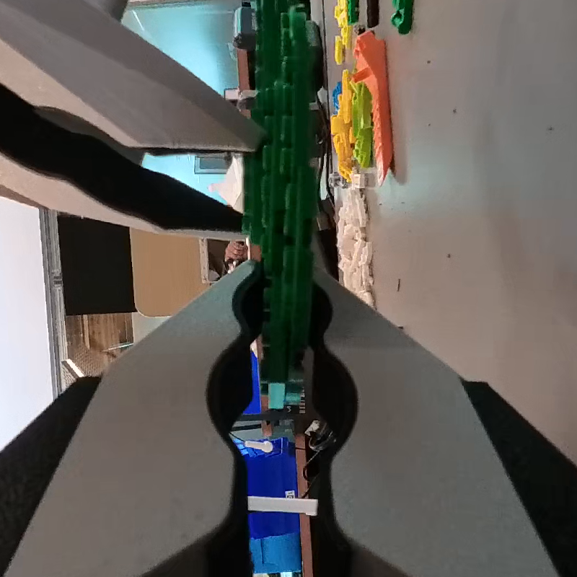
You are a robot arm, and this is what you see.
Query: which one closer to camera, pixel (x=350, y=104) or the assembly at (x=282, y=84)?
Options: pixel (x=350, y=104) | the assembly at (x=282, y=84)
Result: the assembly at (x=282, y=84)
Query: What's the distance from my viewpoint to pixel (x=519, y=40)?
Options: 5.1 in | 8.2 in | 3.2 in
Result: 5.1 in
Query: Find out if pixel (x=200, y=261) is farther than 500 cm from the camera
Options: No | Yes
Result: No
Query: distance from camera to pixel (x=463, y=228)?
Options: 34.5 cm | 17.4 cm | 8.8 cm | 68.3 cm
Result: 17.4 cm
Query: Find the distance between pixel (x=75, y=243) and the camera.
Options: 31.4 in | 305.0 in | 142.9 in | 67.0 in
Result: 67.0 in
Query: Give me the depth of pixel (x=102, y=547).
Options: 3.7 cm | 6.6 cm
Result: 6.6 cm
